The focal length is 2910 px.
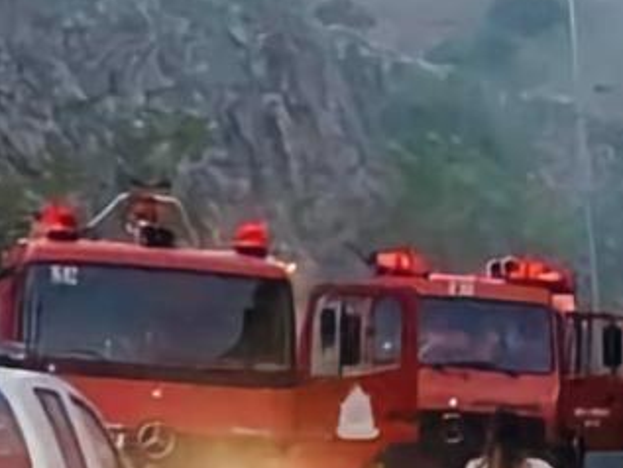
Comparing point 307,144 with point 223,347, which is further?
point 307,144

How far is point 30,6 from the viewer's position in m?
56.9

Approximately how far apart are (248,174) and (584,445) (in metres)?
26.4

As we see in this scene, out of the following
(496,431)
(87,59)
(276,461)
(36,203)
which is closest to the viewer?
(496,431)

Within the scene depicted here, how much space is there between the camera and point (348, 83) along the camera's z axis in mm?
60653

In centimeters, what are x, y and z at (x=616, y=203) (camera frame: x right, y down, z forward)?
(661, -67, 6315)

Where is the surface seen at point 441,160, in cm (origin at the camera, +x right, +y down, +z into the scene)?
(256, -146, 5752)

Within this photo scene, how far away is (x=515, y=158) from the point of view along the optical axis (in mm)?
62549

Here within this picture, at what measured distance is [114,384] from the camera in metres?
22.4

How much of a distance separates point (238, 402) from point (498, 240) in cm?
3313

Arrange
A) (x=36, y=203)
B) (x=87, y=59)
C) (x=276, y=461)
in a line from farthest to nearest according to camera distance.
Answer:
(x=87, y=59)
(x=36, y=203)
(x=276, y=461)

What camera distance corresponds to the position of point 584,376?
28.3 m

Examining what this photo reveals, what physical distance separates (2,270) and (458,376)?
474cm

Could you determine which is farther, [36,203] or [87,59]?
[87,59]

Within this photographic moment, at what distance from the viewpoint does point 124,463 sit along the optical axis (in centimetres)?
1400

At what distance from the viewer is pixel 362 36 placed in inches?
2817

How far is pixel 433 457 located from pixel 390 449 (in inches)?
16.8

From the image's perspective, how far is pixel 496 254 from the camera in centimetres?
5445

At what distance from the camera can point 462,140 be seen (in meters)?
60.7

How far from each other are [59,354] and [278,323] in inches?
67.9

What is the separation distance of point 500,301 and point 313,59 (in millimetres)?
33230

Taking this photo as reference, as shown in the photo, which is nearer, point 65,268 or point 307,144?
point 65,268

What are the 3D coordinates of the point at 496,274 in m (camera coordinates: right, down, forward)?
(1.81, 0.39, 28.64)
